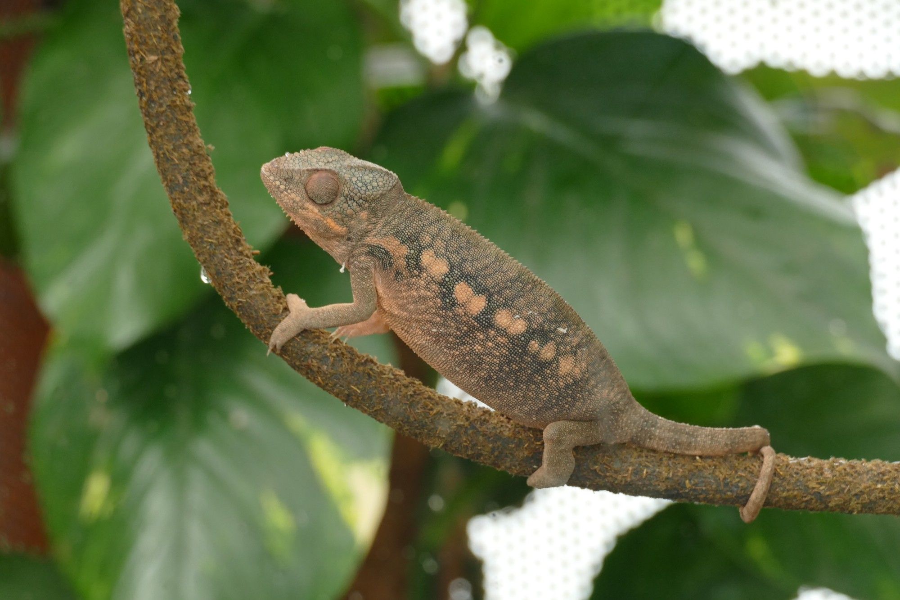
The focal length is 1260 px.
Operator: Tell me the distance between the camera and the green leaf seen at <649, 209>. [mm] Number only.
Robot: 456
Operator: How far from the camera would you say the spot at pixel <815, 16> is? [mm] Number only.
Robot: 464
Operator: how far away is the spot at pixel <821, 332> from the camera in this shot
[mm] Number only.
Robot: 413
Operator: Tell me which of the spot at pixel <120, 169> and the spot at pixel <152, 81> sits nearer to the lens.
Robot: spot at pixel <152, 81>
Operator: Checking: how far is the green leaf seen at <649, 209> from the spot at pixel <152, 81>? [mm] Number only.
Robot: 249
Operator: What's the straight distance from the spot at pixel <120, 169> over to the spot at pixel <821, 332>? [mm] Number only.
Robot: 258
